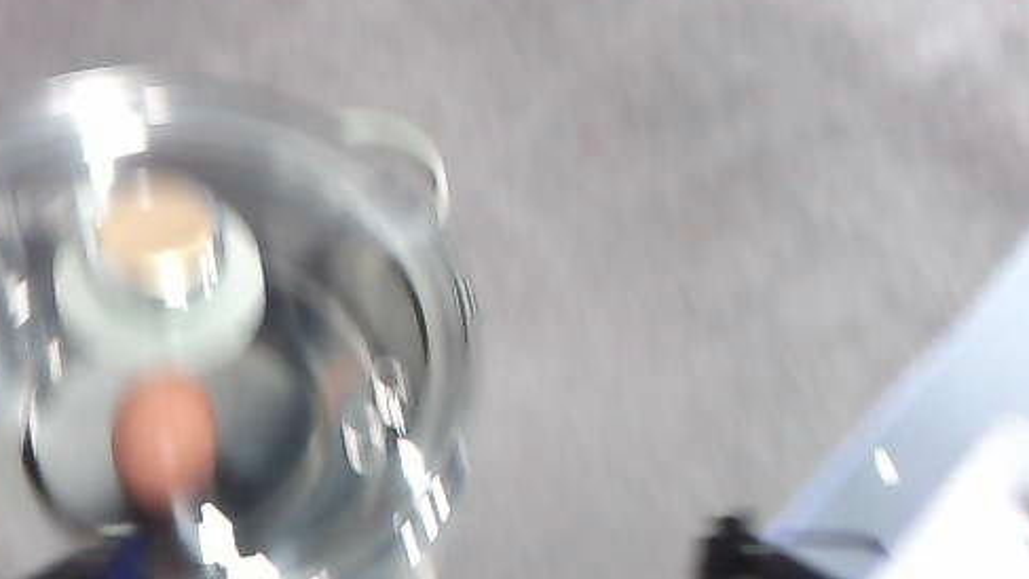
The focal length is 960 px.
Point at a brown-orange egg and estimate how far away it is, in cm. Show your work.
Pixel: (165, 417)
Edge pixels: (113, 443), (216, 443)
Size in pixels = 216 − 113 = 103 px
Real size ≈ 4.5 cm
Distance = focal length × real size ÷ size in pixels = 960 × 4.5 ÷ 103 = 41.9 cm
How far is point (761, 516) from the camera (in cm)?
53.4
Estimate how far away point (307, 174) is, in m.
0.418
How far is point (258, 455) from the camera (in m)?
0.467
